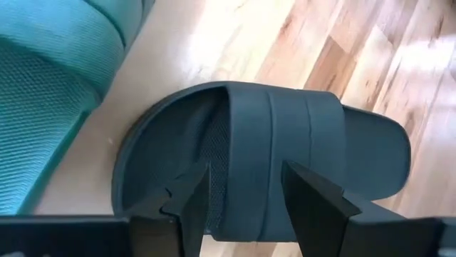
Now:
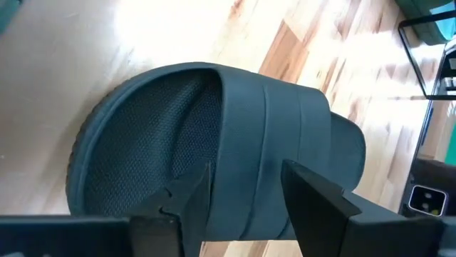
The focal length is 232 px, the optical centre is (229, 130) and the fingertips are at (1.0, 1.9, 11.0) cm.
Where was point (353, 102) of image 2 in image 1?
[410, 110]
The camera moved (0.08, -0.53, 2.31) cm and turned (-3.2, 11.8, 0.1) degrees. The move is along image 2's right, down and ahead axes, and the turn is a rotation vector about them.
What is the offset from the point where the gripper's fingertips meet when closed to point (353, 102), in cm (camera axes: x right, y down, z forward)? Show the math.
Same point in image 1: (410, 110)
Lens distortion: small
Corrected for the turn = (410, 110) rotated by (3.2, -11.8, -0.1) degrees = (344, 100)
Parallax in x = 344 - 353 = -9 px, too small to triangulate
Depth ≈ 27.6 cm
Right of the camera ≈ 14.9 cm
Down from the camera ≈ -3.4 cm
Offset = (right, down, depth) - fingertips = (14.9, -3.4, 27.6) - (1.0, 1.9, 11.0) = (13.9, -5.3, 16.6) cm
Between the fingers? no
